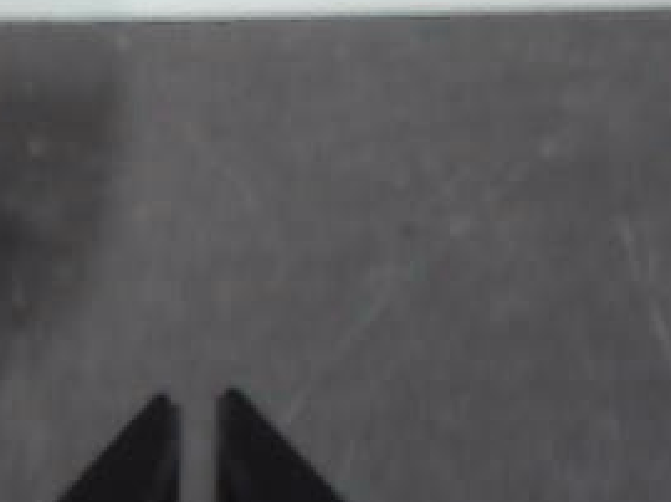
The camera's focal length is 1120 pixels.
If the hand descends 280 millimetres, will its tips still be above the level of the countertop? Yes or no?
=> No
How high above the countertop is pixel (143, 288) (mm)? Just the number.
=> 0
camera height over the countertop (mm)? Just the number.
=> 245
